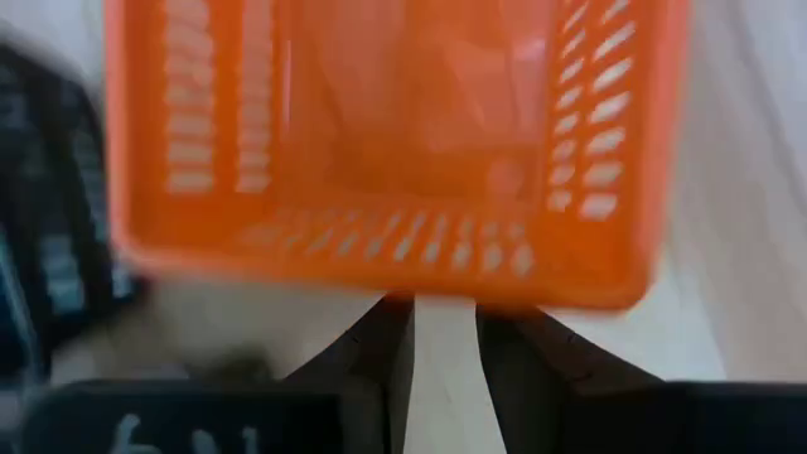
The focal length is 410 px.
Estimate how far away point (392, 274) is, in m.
0.076
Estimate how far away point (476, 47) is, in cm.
12.3
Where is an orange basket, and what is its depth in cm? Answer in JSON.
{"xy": [380, 144], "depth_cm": 13.0}
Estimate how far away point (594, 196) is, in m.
0.094
